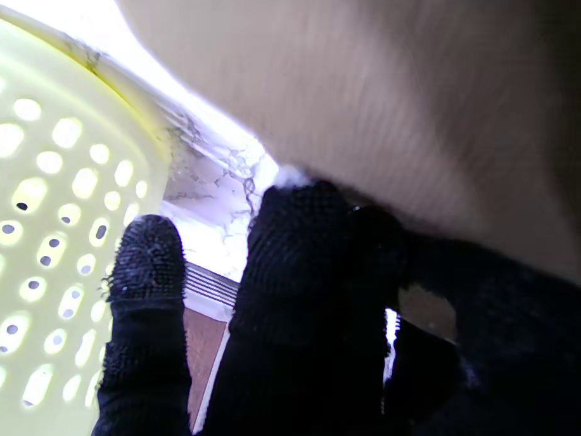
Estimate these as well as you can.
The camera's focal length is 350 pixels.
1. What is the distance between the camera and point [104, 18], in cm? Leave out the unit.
16.1
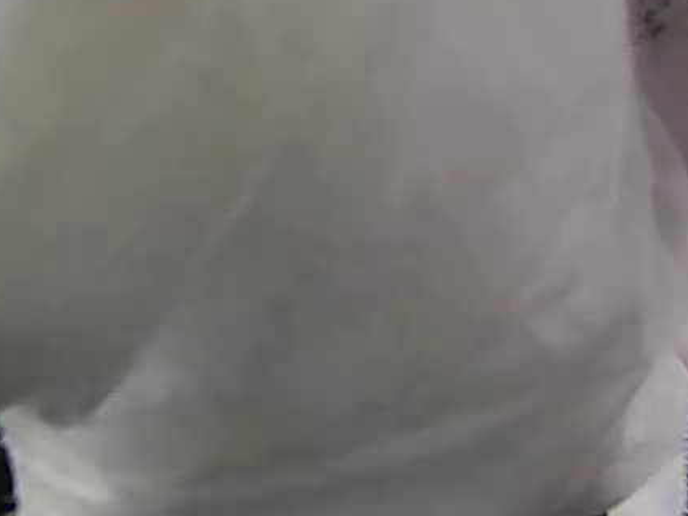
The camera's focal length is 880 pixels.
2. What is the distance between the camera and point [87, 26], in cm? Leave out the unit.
9.3
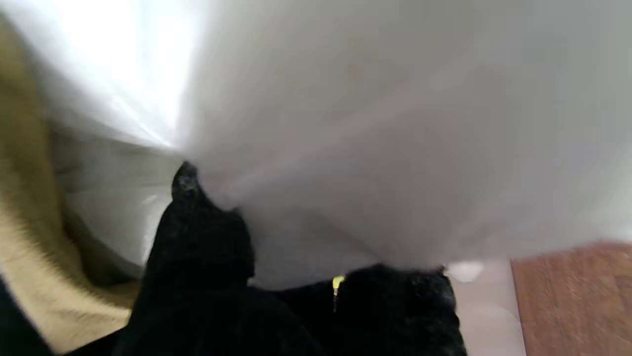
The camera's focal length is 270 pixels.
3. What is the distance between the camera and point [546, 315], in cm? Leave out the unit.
32.8
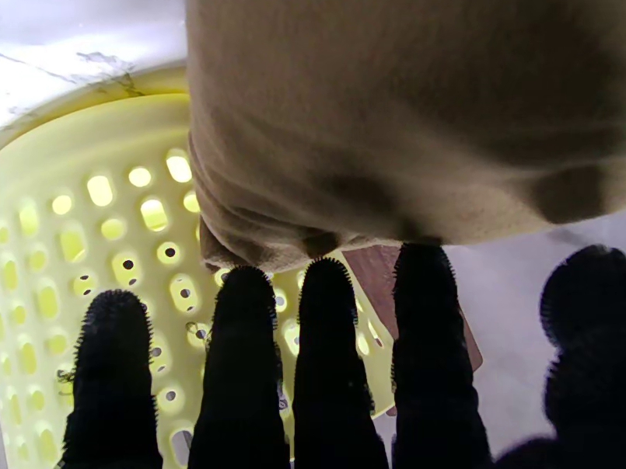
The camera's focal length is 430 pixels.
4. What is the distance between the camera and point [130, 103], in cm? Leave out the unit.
18.3
